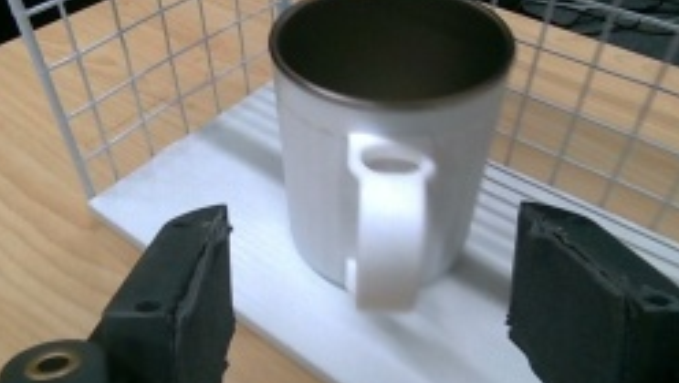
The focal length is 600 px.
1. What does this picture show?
A robot gripper's two dark fingers are on either side of a light-coloured mug standing on a white board with wire mesh behind it.
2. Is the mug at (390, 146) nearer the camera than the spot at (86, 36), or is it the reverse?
I'd say the mug at (390, 146).
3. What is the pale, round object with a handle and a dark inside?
A mug
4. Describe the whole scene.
A pale mug with a dark interior stands on a white board, its handle facing the camera. White wire mesh rises behind it, and a light wood-look surface lies underneath. Two dark gripper fingers reach in from the bottom corners.
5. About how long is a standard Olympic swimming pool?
50 metres
